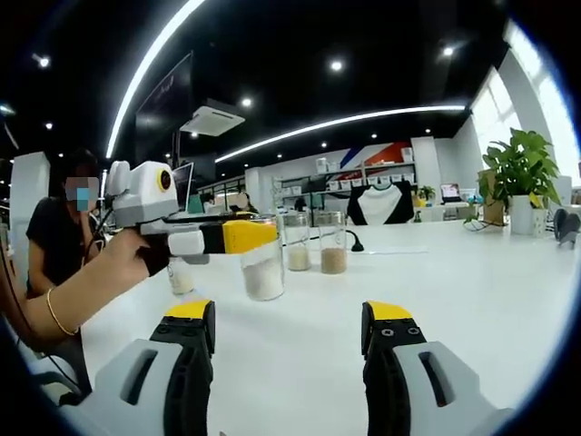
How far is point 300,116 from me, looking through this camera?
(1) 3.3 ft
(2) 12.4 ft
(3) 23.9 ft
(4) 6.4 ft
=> (2)
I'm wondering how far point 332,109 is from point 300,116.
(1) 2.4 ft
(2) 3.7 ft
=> (1)
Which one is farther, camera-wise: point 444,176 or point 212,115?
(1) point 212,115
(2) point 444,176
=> (2)
